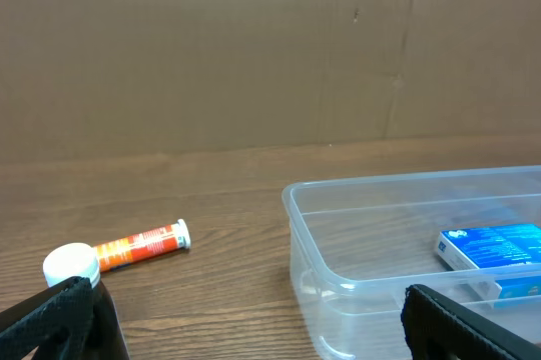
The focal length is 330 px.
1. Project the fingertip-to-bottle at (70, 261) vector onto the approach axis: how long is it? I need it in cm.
8.4
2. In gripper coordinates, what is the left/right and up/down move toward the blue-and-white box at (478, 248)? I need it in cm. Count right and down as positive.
+22.7, +12.6
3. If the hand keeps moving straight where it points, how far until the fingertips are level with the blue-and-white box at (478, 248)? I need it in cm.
18.5
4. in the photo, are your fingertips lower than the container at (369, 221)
yes
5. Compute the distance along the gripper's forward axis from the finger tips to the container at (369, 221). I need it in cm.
21.5
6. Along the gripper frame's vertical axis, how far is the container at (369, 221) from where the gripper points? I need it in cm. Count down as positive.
+11.4
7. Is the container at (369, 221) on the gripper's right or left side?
right
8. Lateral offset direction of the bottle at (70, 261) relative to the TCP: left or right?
left
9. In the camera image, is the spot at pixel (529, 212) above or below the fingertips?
above
